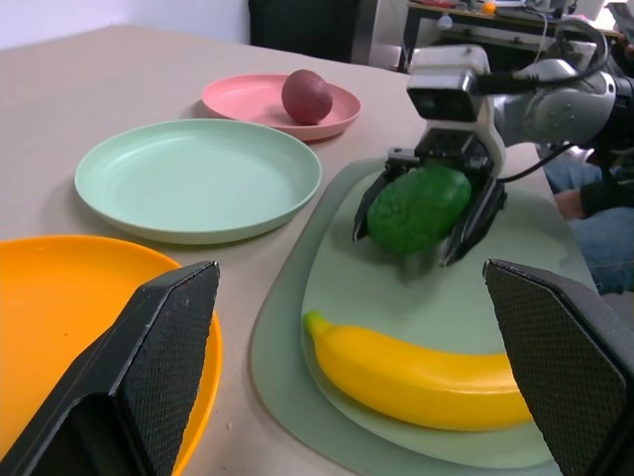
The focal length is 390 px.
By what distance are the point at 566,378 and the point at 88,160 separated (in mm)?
339

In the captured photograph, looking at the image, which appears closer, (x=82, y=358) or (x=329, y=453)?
(x=82, y=358)

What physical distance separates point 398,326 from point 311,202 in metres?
0.140

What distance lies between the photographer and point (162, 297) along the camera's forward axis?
7.2 centimetres

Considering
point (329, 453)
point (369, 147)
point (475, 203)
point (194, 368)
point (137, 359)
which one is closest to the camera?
point (137, 359)

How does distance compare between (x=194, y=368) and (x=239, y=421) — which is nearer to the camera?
(x=194, y=368)

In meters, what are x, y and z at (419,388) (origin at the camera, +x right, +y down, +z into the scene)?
(0.044, 0.063, 0.166)

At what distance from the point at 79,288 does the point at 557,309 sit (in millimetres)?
235

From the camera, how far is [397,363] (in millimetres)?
173

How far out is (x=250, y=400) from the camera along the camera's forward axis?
18.4 centimetres

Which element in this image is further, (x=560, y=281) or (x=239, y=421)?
(x=239, y=421)

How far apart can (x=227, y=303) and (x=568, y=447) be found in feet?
0.618

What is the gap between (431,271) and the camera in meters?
0.268

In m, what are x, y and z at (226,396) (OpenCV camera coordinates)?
(-0.043, 0.074, 0.184)

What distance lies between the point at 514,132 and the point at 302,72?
0.780 feet

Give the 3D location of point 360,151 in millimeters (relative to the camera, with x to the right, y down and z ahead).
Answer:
(46, -97, 420)

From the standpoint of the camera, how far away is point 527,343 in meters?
0.081

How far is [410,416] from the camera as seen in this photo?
0.168 meters

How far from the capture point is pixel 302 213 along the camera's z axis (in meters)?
0.312

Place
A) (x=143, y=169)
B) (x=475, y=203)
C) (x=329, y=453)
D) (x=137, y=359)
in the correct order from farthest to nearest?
(x=143, y=169) > (x=475, y=203) > (x=329, y=453) > (x=137, y=359)

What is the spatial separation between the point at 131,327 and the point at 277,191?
0.881 ft

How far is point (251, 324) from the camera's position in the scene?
0.219m

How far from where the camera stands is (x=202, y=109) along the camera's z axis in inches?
18.26
